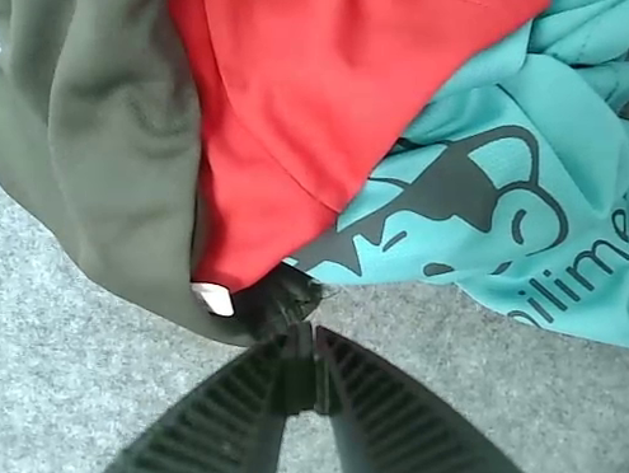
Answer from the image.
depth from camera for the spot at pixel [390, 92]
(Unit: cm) 16.0
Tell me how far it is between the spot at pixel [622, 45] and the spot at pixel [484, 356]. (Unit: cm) 12.6
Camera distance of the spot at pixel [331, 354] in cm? 12.3
